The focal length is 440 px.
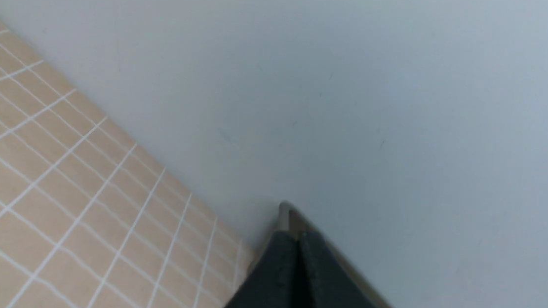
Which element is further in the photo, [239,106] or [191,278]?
[239,106]

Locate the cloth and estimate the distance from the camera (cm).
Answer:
(44, 191), 38.9 cm

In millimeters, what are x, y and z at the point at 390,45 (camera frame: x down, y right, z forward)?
(-131, 140, 533)

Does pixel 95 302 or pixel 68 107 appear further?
pixel 68 107

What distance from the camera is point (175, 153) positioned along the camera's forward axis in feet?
1.945

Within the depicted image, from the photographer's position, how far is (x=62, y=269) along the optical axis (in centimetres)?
35.0

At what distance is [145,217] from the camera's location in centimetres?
47.3

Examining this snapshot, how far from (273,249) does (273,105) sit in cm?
47.0

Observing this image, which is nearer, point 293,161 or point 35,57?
point 35,57

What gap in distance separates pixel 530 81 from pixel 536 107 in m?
0.035

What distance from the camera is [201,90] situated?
56.3 cm

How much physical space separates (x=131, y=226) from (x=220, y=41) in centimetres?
24.1

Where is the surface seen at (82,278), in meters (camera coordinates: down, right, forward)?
(0.098, -0.151, 0.359)

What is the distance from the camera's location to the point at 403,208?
1.987ft

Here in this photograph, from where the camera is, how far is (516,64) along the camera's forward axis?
53.1 centimetres

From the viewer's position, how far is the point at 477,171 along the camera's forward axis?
1.910ft

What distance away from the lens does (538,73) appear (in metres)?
0.533

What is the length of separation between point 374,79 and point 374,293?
0.306 metres
